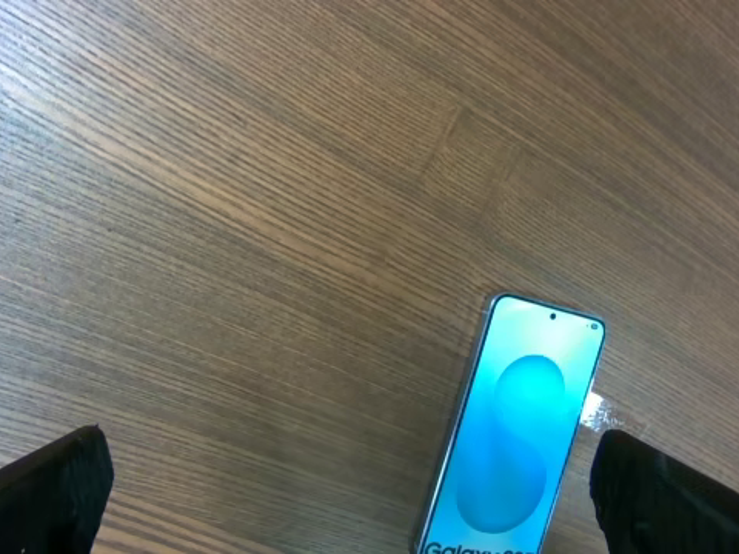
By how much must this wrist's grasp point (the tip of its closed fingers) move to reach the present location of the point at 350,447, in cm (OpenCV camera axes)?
(-0.6, 4.6, 14.0)

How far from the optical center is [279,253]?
21.6 centimetres

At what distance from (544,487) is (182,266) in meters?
0.21

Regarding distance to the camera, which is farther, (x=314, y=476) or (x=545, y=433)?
(x=545, y=433)

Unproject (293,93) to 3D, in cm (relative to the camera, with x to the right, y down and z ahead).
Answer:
(-3.2, -7.8, 21.1)

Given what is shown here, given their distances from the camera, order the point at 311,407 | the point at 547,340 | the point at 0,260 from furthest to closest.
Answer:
the point at 547,340, the point at 311,407, the point at 0,260

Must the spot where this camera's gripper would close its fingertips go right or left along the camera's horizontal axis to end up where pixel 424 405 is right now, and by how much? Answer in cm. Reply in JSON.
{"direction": "right", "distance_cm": 2.9}

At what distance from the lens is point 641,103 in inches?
10.42

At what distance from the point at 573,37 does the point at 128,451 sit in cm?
28.2

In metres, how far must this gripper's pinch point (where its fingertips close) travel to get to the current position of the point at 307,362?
0.13

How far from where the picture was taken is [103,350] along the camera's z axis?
0.20m

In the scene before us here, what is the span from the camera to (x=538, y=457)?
0.26 meters

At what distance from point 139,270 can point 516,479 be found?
0.676 feet

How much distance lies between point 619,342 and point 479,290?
94 mm

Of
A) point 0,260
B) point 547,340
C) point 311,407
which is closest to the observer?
point 0,260

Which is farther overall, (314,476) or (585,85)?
(585,85)

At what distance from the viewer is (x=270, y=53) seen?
0.21 meters

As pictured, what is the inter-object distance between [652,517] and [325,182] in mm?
173

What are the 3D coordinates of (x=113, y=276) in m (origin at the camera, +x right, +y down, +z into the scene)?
(-0.102, 0.000, 0.197)

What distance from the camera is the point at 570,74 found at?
0.821ft

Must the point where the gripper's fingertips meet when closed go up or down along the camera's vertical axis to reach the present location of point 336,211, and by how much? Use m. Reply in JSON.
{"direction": "up", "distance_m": 0.063}

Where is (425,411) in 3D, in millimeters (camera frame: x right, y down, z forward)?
(27, 66, 245)

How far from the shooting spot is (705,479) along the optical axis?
2.86 inches

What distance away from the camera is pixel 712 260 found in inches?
11.45

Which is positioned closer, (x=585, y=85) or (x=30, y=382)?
(x=30, y=382)

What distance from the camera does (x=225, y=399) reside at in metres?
0.21

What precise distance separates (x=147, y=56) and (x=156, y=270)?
84 millimetres
